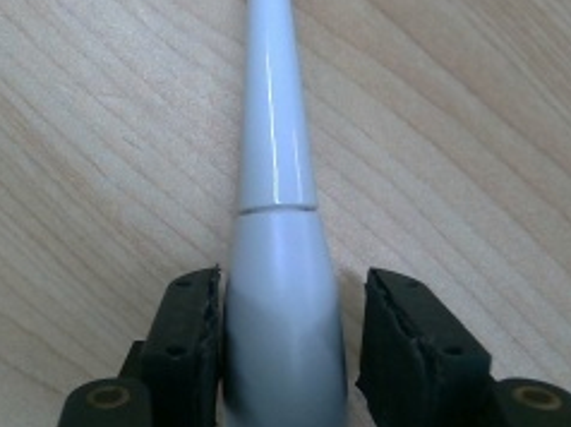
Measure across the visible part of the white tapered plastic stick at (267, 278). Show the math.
Physical size ≈ 1.7 cm
Edges: (231, 279), (332, 277)
Apparent size = √((332 − 231)² + (279 − 277)²) = 101 px
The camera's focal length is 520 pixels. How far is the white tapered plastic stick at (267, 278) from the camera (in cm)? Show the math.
Distance = focal length × physical size ÷ apparent size = 520 × 1.7 ÷ 101 = 8.8 cm
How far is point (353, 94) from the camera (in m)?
0.12
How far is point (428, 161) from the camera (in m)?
0.12
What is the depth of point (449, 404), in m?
0.07
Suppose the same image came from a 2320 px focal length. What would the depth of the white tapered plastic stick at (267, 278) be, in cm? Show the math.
Distance = focal length × physical size ÷ apparent size = 2320 × 1.7 ÷ 101 = 39.0 cm
